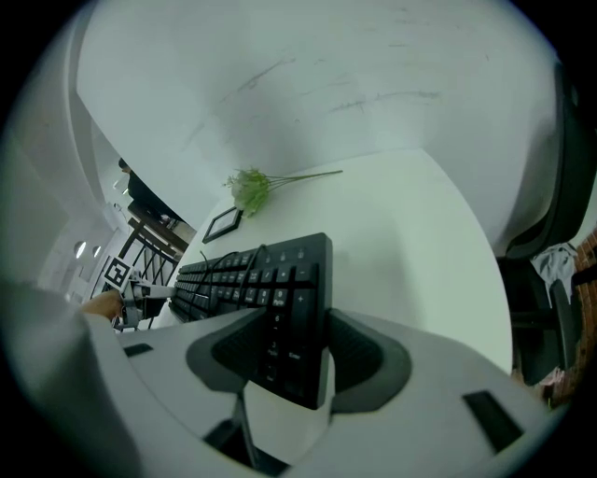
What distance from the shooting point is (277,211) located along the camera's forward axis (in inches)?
13.20

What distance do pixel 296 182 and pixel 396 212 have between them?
27.3 centimetres

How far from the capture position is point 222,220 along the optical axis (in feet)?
1.41

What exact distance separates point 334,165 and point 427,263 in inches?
12.88

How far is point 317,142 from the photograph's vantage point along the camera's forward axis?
0.34m

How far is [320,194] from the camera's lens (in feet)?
1.00

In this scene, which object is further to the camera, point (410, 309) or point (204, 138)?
point (204, 138)

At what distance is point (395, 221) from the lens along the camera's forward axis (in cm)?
19.4

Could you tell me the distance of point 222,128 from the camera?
0.34 m

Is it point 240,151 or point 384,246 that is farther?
point 240,151

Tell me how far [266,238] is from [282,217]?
0.06 metres

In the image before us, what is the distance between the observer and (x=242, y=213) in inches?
16.07

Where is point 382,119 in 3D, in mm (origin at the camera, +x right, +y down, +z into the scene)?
(201, -289, 247)

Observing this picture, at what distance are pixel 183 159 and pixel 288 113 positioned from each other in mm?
496

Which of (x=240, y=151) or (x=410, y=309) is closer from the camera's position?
(x=410, y=309)

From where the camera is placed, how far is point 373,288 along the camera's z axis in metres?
0.16

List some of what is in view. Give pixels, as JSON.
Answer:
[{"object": "keyboard", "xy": [251, 279]}]

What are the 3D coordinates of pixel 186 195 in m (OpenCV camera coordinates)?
(-0.637, -0.244, 0.646)
